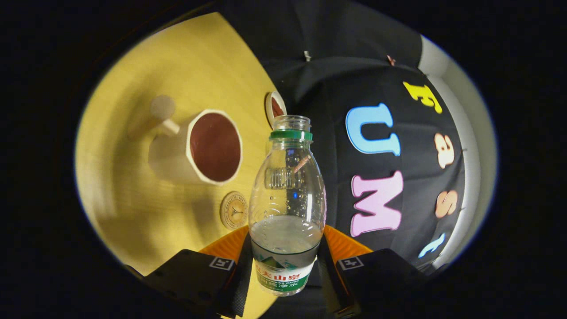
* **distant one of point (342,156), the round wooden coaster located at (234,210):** Point (342,156)
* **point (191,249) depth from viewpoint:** 15.7 cm
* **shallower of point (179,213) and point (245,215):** Point (179,213)
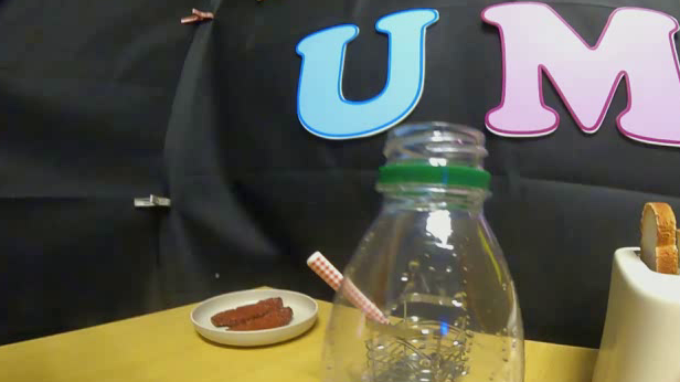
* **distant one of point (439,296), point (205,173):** Point (205,173)
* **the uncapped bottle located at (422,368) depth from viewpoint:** 8.0 cm
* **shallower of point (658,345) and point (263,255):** Point (658,345)
